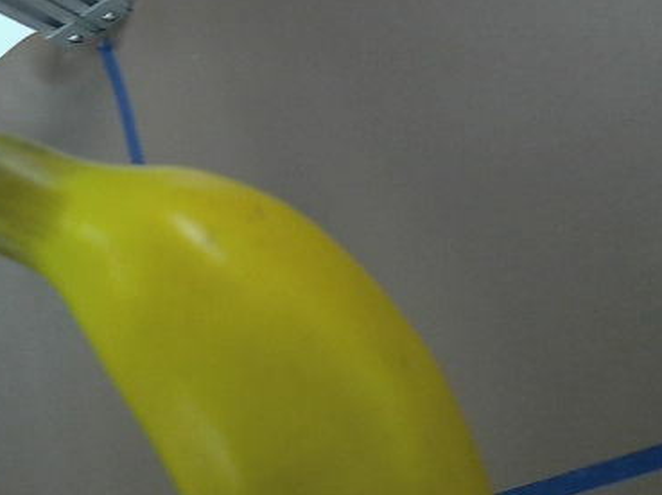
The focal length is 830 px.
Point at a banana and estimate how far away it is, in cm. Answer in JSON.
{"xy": [298, 413], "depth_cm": 9.9}
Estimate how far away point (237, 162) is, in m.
0.517
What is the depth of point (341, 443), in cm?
9.9
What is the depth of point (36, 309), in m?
0.571
